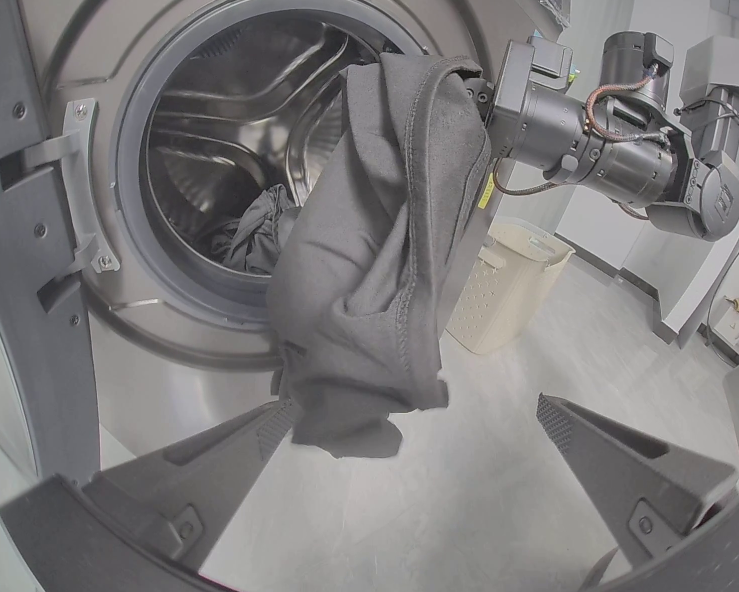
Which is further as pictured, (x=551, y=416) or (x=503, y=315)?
(x=503, y=315)

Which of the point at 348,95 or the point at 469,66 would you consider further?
the point at 348,95

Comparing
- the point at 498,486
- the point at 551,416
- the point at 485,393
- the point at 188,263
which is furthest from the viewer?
the point at 485,393

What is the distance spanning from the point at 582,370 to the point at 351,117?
3.462 ft

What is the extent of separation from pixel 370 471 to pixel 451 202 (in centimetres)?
50.7

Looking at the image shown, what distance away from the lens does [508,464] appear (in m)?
0.475

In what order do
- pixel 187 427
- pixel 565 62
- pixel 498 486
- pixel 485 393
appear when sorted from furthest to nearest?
pixel 485 393
pixel 498 486
pixel 187 427
pixel 565 62

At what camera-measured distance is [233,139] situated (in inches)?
14.72

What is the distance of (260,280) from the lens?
32.6 cm

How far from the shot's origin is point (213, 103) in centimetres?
32.4

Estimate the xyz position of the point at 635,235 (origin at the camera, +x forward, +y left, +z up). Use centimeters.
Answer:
(147.7, -224.4, 47.1)

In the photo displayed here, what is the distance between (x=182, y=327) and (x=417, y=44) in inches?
13.63

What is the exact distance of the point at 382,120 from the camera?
14.6 centimetres

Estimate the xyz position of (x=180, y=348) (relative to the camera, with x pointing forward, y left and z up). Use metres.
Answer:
(0.246, 0.199, -0.058)

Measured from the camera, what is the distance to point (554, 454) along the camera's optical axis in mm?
490

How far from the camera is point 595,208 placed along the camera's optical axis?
167.9cm

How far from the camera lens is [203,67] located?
0.282 meters

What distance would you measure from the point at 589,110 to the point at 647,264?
9.223ft

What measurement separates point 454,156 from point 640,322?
1978 millimetres

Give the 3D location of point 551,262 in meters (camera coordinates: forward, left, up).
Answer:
(0.766, -0.630, 0.108)

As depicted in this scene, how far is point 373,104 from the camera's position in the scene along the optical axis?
151mm

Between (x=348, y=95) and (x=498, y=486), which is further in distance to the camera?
(x=498, y=486)

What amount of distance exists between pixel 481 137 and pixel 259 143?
1.359 feet
